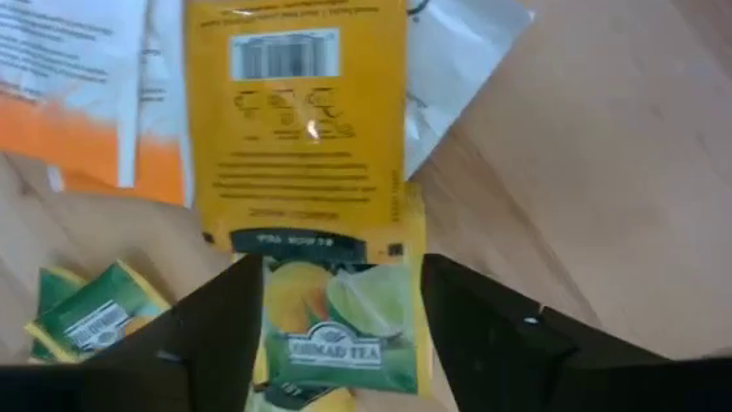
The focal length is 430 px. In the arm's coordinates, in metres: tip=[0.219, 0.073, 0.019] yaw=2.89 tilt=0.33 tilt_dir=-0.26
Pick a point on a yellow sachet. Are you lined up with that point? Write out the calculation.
Yellow sachet: pixel (297, 55)
Spot straight below the gripper: (366, 253)
Gap right in the image ≈ -0.022 m
Gap up in the image ≈ 0.053 m
Image right, in the arm's axes = (cos(yaw), sin(yaw)) = (cos(2.89), sin(2.89)) = (-0.969, 0.249)
Image up, in the arm's axes = (-sin(yaw), cos(yaw)) = (-0.249, -0.969)
Move = gap right × image right + gap up × image up = -0.022 × (-0.969, 0.249) + 0.053 × (-0.249, -0.969) = (0.008, -0.057) m
New position = tip + move = (0.219, 0.073) + (0.008, -0.057) = (0.227, 0.016) m
Distance to move = √(0.008² + (-0.057)²) = 0.058 m
Lined up (within 0.02 m)? 0.058 ≥ 0.02, so no
